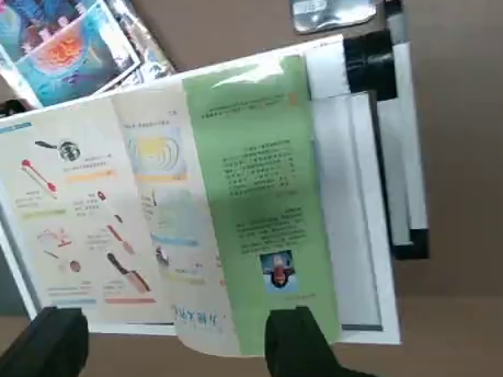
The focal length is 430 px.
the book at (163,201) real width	0.24 m.
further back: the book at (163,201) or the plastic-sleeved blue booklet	The plastic-sleeved blue booklet.
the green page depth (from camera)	0.32 m.
